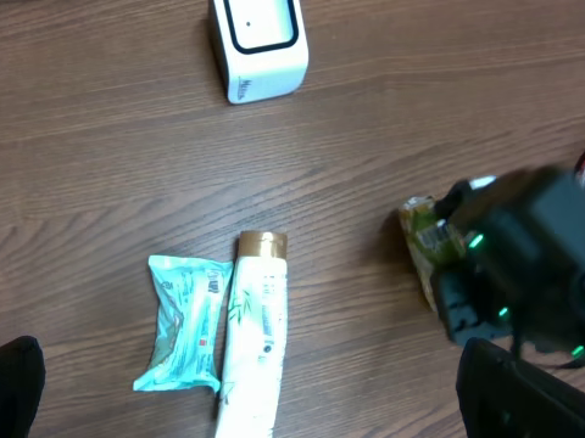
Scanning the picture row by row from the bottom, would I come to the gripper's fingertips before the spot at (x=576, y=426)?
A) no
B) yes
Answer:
A
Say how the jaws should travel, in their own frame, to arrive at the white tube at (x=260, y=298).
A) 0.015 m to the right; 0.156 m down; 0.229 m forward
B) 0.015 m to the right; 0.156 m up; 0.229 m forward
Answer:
A
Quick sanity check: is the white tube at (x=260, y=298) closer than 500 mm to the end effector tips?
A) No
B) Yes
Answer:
B
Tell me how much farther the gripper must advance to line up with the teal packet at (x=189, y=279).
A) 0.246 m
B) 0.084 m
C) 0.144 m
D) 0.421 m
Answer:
A
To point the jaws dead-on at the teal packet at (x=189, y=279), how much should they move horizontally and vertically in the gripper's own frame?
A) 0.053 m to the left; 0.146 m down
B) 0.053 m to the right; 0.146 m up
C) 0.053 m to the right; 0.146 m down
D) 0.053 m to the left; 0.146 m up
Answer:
A
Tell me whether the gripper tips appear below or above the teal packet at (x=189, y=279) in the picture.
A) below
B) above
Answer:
A
